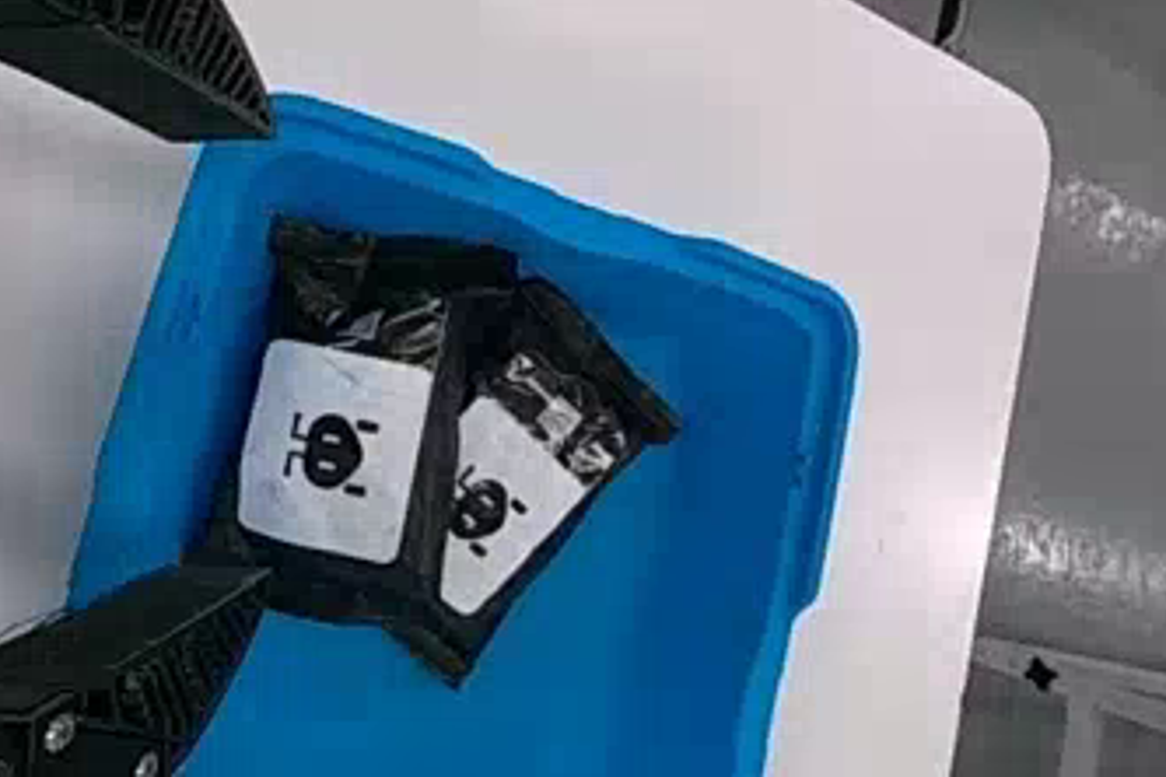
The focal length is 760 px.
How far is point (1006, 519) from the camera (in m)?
1.543
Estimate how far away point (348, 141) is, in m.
0.231
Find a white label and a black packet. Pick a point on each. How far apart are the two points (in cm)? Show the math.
White label: pixel (334, 428), depth ≈ 24.1 cm
Black packet: pixel (386, 302), depth ≈ 25.7 cm
Gap in the image plane ≈ 4.3 cm
Depth gap = 25.7 - 24.1 = 1.6 cm
Total distance = √(gap in the image plane² + depth gap²) = √(4.3² + 1.6²) = 4.6 cm
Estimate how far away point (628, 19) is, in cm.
35.3
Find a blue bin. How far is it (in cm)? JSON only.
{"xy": [628, 670], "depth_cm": 33.0}
